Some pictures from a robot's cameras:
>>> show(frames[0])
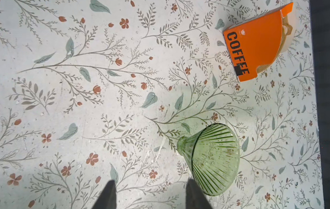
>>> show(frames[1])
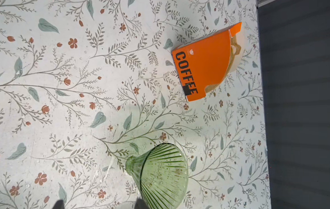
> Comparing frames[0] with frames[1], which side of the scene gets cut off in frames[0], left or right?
Right
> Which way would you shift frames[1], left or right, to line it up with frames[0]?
Right
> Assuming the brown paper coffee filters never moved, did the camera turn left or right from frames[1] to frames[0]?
Left
